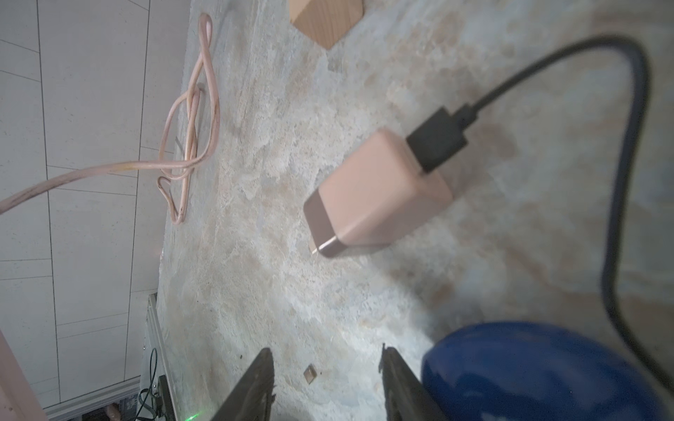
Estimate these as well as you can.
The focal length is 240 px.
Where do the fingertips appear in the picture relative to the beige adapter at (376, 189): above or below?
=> below
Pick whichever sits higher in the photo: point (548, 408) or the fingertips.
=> the fingertips
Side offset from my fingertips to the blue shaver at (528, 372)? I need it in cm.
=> right 5.1 cm
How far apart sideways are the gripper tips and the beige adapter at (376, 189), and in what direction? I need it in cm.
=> right 1.5 cm
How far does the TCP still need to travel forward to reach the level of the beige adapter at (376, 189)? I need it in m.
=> 0.009 m
